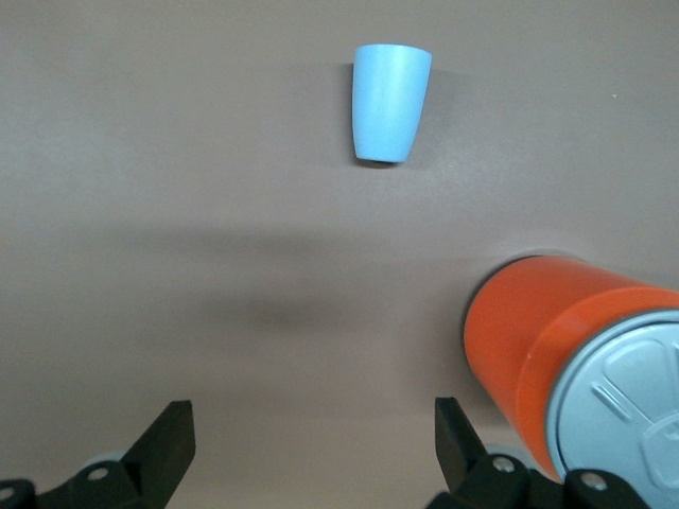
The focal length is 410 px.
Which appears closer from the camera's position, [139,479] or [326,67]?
[139,479]

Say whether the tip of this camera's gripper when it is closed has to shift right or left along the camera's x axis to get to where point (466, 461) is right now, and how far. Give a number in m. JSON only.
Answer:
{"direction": "right", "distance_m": 0.045}

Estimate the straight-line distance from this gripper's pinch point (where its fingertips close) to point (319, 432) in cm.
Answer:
38.4

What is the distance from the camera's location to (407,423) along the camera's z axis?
0.506 meters

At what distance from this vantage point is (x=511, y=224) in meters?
0.467

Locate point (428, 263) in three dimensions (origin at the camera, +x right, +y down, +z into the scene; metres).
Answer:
(0.100, 0.009, 0.478)

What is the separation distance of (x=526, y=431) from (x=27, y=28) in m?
0.652

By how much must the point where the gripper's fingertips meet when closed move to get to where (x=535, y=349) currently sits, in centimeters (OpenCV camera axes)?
(16.1, 1.3, 15.4)

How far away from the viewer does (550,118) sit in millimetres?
450

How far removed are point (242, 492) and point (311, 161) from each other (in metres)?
0.430

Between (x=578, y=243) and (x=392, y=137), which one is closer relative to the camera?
(x=392, y=137)

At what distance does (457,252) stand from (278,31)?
1.049 feet

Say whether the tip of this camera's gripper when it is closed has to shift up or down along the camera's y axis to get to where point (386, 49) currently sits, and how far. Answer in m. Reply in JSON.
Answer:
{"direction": "up", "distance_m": 0.248}

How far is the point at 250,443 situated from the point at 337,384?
138 millimetres

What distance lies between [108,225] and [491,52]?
482mm

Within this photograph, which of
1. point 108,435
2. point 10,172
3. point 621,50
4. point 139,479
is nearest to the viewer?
point 139,479

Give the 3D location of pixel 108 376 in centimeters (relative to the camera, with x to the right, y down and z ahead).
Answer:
(-29.5, 15.3, 51.5)

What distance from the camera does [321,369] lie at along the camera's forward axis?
50.1cm

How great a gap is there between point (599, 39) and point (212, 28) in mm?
421

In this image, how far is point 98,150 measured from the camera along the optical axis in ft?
1.563

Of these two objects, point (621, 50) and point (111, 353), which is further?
point (111, 353)

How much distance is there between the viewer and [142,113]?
46.8 centimetres

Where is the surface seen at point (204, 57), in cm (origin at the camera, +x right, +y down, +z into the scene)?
(-15.5, -22.3, 45.7)

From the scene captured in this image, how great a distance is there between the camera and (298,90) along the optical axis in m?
0.458

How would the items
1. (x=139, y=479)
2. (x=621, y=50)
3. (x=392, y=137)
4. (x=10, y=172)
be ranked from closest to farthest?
(x=139, y=479)
(x=392, y=137)
(x=621, y=50)
(x=10, y=172)

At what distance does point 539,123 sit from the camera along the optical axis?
451 millimetres

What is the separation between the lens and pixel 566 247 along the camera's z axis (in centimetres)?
46.8
